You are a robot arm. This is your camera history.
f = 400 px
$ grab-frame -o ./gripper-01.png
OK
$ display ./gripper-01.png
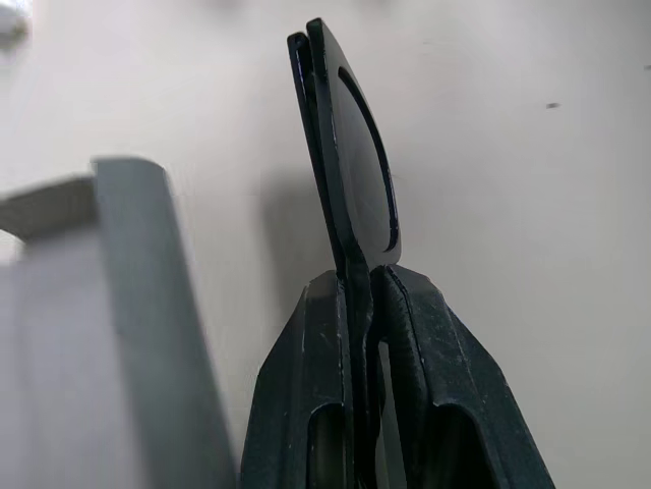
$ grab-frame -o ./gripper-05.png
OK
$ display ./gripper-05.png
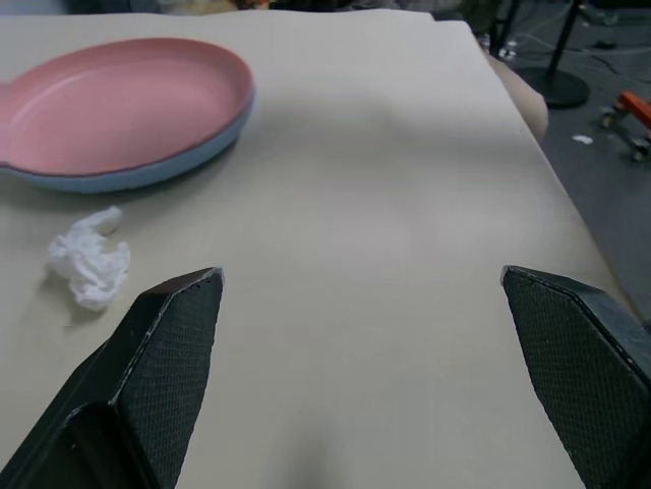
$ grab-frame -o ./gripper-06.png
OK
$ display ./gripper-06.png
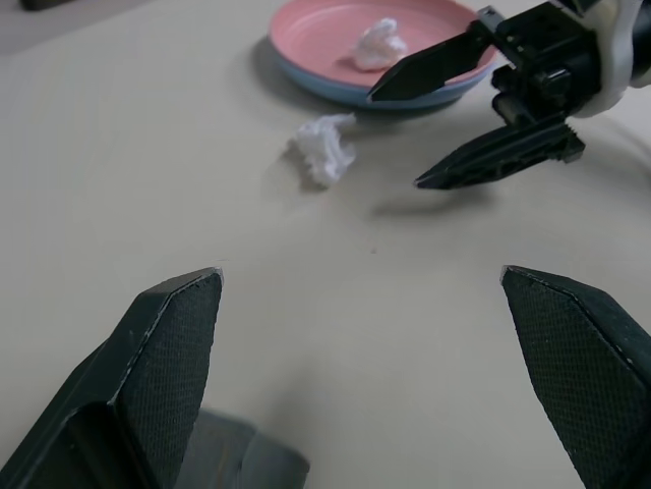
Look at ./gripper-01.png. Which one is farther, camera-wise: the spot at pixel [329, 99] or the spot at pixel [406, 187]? spot at pixel [406, 187]
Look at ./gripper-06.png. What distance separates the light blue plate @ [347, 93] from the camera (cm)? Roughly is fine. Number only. 29
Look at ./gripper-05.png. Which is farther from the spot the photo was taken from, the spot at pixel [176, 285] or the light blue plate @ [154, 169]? light blue plate @ [154, 169]
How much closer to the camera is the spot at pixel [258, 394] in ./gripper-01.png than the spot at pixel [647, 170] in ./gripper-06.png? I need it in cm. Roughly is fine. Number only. 21
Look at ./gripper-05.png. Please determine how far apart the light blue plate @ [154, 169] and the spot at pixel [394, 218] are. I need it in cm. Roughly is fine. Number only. 15
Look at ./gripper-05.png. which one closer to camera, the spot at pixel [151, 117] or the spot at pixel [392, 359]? spot at pixel [392, 359]
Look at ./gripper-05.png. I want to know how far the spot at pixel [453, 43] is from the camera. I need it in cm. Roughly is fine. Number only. 44
